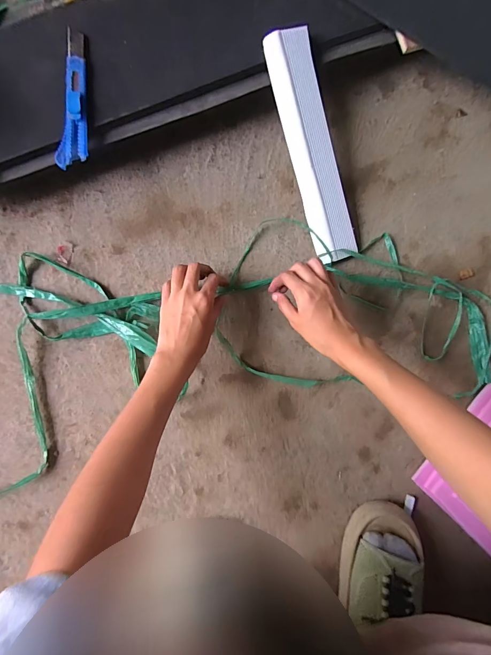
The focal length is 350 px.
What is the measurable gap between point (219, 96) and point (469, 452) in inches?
18.91

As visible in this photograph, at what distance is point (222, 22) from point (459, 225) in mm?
436

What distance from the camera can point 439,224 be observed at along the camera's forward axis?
523 millimetres

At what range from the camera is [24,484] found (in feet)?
1.464

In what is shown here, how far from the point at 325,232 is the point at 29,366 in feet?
1.418

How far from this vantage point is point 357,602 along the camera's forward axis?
0.437m

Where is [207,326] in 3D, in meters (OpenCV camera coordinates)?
(-0.045, -0.002, 0.411)

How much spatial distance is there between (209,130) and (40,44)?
21.5cm

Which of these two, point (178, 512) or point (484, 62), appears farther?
point (484, 62)

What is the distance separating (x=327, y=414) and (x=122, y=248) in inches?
14.56

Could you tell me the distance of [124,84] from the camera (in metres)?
0.425

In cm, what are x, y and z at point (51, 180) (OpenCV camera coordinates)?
(-26.1, -19.7, 46.4)

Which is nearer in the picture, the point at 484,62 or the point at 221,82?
the point at 221,82

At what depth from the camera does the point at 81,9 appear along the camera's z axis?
16.48 inches

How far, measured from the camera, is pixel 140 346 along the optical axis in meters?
0.452

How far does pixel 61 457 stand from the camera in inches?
17.90

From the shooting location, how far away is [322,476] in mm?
494

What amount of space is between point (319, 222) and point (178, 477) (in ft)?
1.311

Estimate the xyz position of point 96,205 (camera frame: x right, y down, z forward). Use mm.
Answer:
(-203, -166, 471)

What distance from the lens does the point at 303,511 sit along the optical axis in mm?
486
